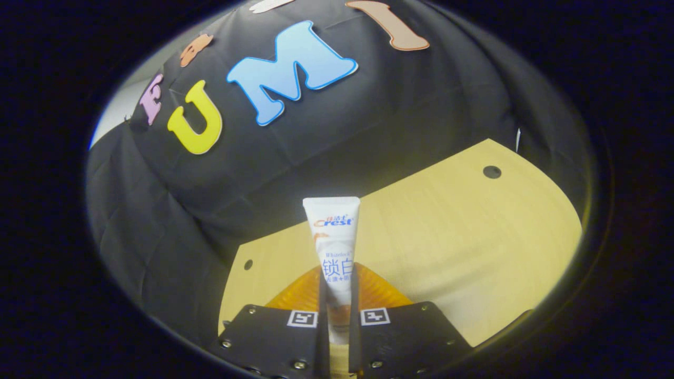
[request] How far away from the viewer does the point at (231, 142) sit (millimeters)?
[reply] Maybe 469 mm.
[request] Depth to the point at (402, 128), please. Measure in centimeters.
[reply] I'd estimate 43.5 cm.
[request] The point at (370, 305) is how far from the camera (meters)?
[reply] Roughly 0.079 m.
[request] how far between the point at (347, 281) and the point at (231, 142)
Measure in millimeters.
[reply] My estimate is 580 mm.
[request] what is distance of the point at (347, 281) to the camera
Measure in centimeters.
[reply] Looks like 11.4 cm.
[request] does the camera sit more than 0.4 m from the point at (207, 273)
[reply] Yes.
